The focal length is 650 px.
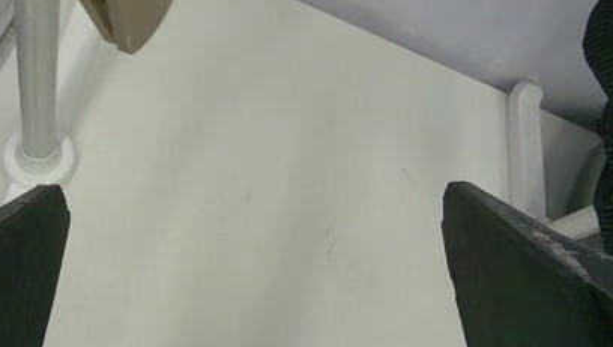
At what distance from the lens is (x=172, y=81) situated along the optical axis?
604mm

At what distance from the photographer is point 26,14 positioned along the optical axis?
32.2 centimetres

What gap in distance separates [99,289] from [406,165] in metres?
0.321

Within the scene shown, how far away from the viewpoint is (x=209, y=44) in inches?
24.92

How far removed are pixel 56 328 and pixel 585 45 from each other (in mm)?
486

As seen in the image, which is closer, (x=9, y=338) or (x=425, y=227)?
(x=9, y=338)

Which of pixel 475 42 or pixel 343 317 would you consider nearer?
pixel 343 317

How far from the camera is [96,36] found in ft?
1.891

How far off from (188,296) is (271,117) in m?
0.189

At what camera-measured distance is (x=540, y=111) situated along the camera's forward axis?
75.5 cm

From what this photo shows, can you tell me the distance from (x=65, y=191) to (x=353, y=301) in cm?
27.0

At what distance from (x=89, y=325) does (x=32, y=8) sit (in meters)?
0.280

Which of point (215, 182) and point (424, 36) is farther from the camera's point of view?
point (424, 36)

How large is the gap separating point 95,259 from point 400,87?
36.2 cm

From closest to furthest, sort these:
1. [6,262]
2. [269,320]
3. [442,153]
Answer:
[6,262], [269,320], [442,153]

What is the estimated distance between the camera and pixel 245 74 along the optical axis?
2.087 feet

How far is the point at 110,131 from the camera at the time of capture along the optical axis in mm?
566

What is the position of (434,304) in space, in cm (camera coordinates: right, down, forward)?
(11.8, 12.0, 62.7)

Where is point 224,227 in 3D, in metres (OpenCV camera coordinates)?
(-0.073, 0.047, 0.575)

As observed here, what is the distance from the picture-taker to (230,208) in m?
0.584

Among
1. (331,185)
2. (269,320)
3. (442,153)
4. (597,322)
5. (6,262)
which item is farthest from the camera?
(442,153)

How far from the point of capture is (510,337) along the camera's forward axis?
0.115m

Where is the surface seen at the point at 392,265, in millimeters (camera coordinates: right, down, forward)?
(79, 84, 624)
